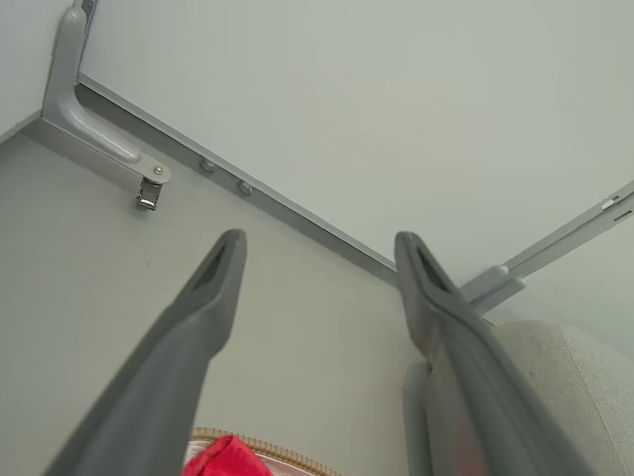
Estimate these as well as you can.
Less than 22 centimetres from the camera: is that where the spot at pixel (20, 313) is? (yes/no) no
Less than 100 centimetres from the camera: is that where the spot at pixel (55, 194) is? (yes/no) yes
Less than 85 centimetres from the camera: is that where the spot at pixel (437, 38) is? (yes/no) yes
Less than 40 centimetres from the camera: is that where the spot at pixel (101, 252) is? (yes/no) no
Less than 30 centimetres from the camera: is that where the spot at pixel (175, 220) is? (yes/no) no
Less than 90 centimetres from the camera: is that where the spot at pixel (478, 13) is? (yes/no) yes
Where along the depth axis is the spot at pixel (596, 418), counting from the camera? Its depth is about 49.6 centimetres.
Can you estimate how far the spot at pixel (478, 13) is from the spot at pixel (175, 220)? roughly 59.0 centimetres
